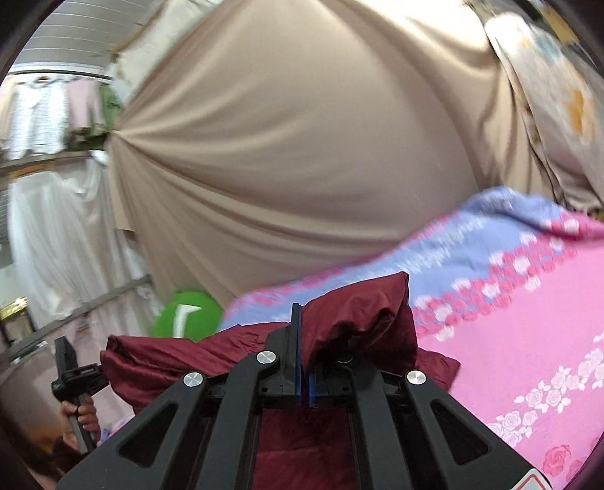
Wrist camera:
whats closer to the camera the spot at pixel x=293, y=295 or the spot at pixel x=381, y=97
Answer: The spot at pixel x=381, y=97
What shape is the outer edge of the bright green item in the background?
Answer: Its outer edge is rounded.
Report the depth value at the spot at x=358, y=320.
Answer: 7.7 cm
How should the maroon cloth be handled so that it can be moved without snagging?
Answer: Grip a fold of it firmly and lift it slowly, keeping the loose parts clear of the gripper's joints.
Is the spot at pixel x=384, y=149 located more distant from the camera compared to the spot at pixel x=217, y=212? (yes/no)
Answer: No
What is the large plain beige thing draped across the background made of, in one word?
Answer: Fabric
